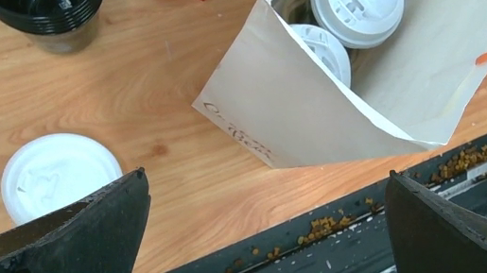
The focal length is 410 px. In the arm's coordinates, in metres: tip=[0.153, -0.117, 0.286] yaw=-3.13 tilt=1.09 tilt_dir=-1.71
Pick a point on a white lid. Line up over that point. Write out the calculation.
White lid: pixel (60, 167)
Going straight down, the gripper lands at: (188, 193)
Offset right in the picture ≈ -0.113 m
Offset up in the picture ≈ 0.018 m
Picture right, in the arm's axes = (cos(yaw), sin(yaw)) = (cos(-3.13), sin(-3.13)) = (-1.000, -0.012)
Picture up, in the arm's axes = (-sin(yaw), cos(yaw)) = (0.012, -1.000)
Move = offset right × picture right + offset up × picture up = -0.113 × (-1.000, -0.012) + 0.018 × (0.012, -1.000) = (0.113, -0.017) m
Goal = tip + move = (0.153, -0.117) + (0.113, -0.017) = (0.266, -0.134) m
Distance to move = √(0.113² + (-0.017)²) = 0.114 m
Lined up to begin with (within 0.02 m)? 0.114 ≥ 0.02, so no
